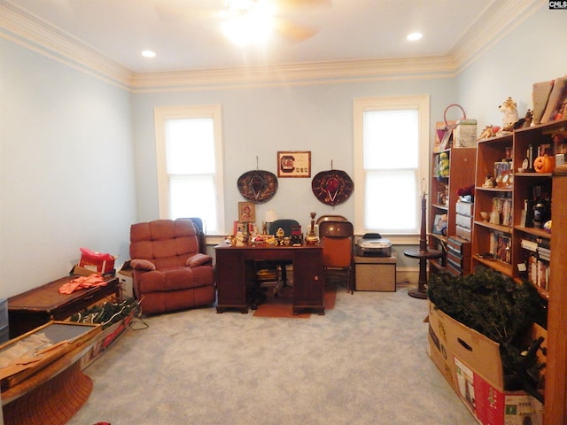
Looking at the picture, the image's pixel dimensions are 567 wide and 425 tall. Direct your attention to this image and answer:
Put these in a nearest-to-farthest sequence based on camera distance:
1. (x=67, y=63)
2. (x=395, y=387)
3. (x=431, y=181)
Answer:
(x=395, y=387) → (x=67, y=63) → (x=431, y=181)

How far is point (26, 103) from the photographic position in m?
3.03

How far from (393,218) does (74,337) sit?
3731 mm

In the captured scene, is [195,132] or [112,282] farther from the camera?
[195,132]

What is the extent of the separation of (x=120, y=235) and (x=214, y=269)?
5.02 ft

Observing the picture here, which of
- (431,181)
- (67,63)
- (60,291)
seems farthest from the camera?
(431,181)

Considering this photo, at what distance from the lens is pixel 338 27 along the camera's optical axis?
128 inches

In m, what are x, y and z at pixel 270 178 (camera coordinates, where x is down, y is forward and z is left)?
(-0.47, 4.60, 0.18)

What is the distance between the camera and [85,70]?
12.5ft

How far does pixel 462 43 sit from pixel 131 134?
431cm

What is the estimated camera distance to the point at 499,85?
3150 millimetres

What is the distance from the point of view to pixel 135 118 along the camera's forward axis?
4738 mm

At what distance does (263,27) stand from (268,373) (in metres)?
3.00

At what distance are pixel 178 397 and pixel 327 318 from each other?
1.65m

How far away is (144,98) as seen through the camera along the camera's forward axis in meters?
4.70

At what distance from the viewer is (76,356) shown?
2.12m

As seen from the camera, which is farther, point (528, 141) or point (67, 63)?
point (67, 63)

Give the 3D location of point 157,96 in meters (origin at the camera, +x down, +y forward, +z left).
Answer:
(-1.61, 4.68, 1.76)

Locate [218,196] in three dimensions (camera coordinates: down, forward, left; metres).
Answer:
(-0.23, 4.70, 0.91)

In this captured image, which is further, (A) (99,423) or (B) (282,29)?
(B) (282,29)

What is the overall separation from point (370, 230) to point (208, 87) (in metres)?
2.95

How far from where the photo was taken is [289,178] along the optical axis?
4598 mm

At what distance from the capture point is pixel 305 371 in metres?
2.46
